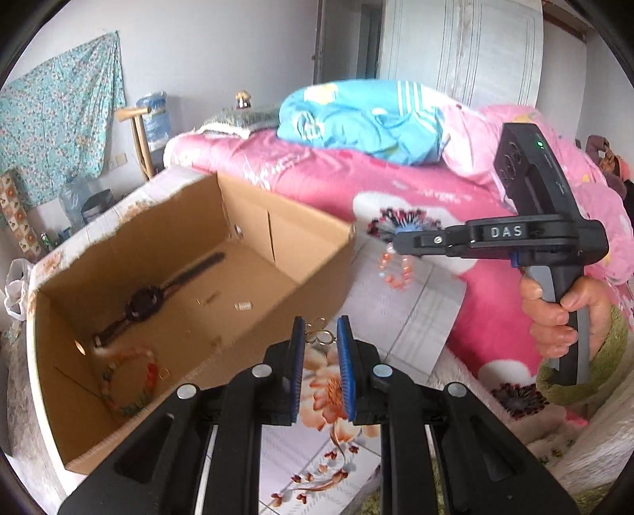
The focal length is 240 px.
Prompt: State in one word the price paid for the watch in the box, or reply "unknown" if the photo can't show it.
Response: Unknown

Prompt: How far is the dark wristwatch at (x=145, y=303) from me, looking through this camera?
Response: 25.2 centimeters.

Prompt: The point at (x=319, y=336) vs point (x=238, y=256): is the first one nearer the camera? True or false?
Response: True.

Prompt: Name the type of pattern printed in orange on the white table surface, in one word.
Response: Floral

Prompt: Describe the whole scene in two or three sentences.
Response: An open cardboard box holding a dark watch and a beaded bracelet sits on a floral-patterned surface, with more jewelry lying nearby. A hand holds a black gripper device on the right, while another gripper's dark jaws reach in from the bottom. Behind them is a bed with pink and blue bedding, and a turquoise patterned cloth hangs on the wall.

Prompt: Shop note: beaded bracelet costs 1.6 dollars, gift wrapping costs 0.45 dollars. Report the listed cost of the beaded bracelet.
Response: The beaded bracelet is listed at 1.6 dollars.

